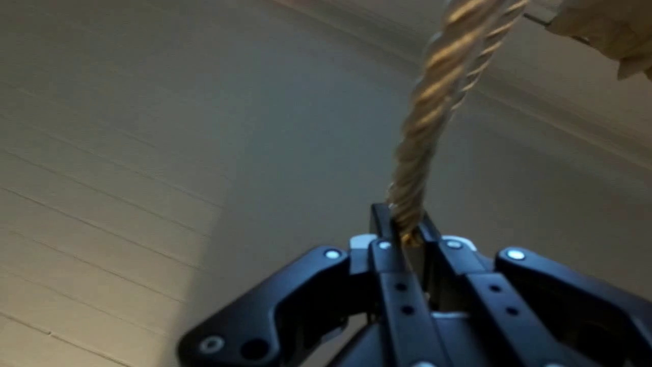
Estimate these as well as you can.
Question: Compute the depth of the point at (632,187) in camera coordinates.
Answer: About 131.3 cm.

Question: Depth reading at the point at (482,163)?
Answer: About 126.1 cm.

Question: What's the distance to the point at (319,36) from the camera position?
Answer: About 130.7 cm.

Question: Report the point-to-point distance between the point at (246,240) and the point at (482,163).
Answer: About 81.1 cm.

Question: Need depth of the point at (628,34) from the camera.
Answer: About 96.8 cm.

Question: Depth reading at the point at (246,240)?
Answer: About 104.5 cm.

